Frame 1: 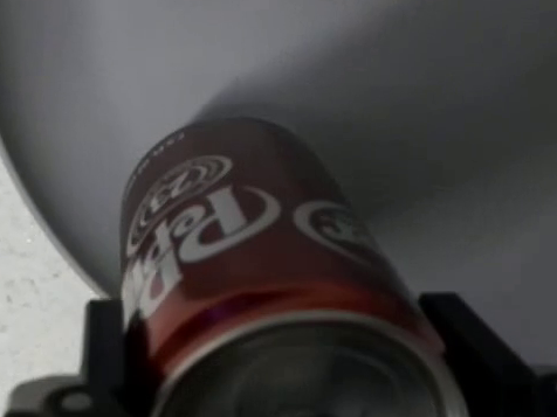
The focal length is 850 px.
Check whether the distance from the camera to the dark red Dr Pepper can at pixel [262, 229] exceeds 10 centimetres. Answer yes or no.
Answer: yes
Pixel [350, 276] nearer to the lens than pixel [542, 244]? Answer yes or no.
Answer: yes
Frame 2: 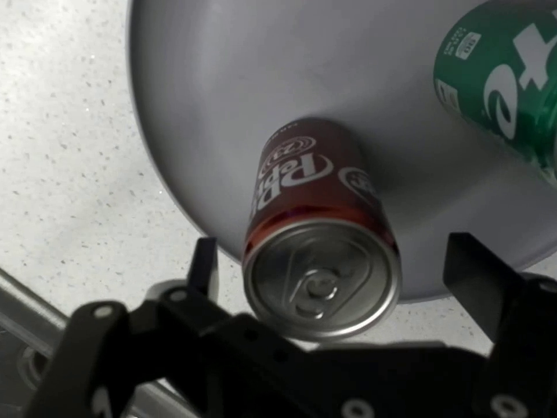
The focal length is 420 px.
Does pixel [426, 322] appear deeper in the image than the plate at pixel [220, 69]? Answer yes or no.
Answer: yes
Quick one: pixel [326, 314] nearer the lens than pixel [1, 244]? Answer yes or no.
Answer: yes
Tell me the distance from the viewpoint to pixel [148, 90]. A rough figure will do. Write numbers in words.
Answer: twenty-one centimetres
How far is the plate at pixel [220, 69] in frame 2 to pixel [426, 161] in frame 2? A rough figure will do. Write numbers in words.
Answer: twelve centimetres
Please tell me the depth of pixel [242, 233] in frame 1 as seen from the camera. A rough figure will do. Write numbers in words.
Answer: sixteen centimetres
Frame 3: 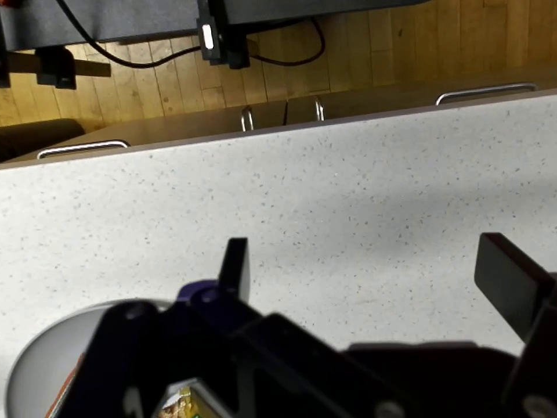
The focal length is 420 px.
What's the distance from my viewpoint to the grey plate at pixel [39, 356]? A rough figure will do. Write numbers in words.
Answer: forty centimetres
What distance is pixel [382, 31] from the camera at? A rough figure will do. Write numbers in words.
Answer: one hundred eleven centimetres
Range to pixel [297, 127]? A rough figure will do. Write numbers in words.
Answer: thirty-four centimetres
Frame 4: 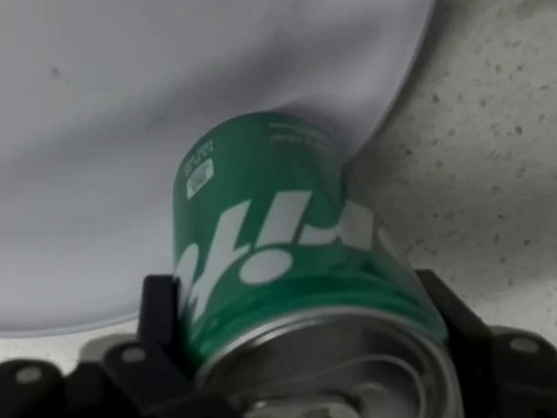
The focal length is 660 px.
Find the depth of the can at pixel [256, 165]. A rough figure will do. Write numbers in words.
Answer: seventeen centimetres
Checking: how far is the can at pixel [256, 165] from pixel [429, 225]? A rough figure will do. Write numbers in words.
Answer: ten centimetres
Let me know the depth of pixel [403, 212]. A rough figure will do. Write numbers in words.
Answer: twenty-five centimetres
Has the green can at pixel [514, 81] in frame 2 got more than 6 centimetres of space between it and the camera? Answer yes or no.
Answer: yes
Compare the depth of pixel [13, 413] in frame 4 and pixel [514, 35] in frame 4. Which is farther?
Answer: pixel [514, 35] in frame 4
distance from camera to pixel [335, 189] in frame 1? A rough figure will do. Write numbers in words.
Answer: nineteen centimetres
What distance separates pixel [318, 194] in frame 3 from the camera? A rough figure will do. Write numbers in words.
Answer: thirty-five centimetres
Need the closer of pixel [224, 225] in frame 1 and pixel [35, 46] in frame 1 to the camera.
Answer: pixel [224, 225] in frame 1
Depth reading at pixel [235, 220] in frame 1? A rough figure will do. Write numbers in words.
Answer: sixteen centimetres
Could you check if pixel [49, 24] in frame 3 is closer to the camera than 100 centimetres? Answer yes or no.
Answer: yes
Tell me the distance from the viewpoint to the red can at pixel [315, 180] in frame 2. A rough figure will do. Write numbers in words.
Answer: fifteen centimetres
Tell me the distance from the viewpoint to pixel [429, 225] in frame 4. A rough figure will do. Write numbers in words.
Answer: twenty-five centimetres
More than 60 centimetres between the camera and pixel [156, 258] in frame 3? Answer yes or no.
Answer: no
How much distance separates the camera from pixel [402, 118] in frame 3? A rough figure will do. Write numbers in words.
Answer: thirty-three centimetres
